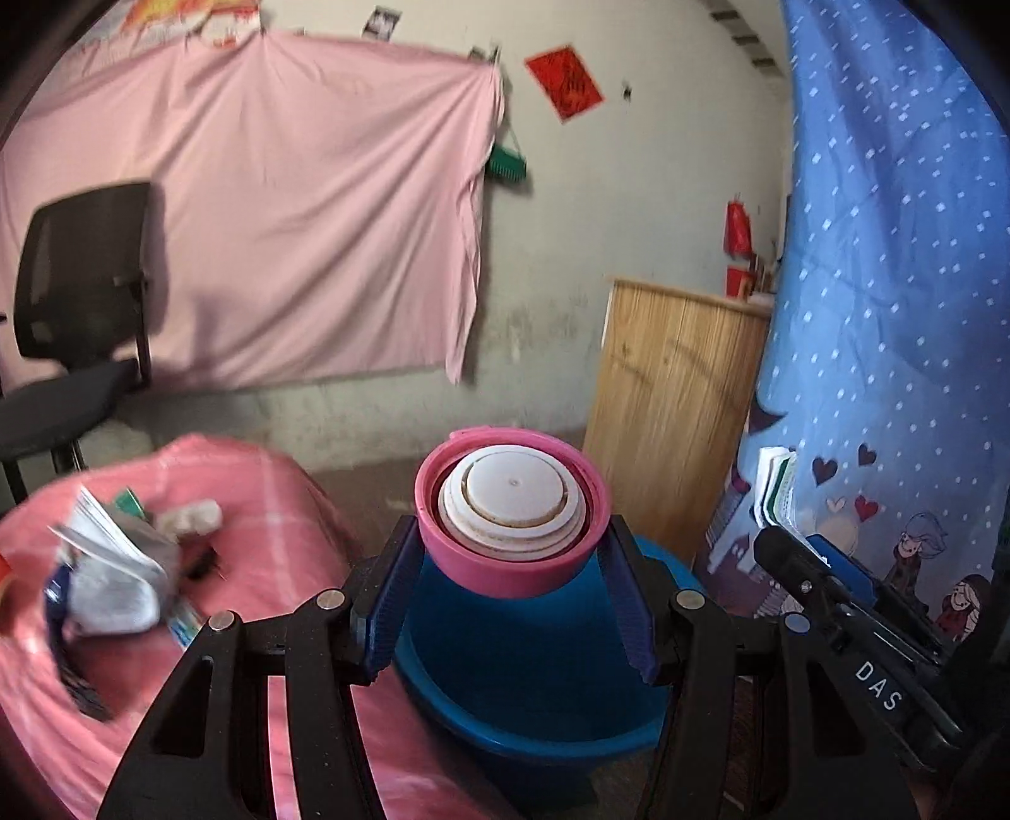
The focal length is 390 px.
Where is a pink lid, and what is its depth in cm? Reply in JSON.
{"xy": [492, 565], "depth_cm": 9.4}
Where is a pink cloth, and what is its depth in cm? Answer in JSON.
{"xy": [317, 172], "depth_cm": 83.5}
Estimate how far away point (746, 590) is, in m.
0.324
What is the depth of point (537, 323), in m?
1.517
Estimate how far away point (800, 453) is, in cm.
28.3
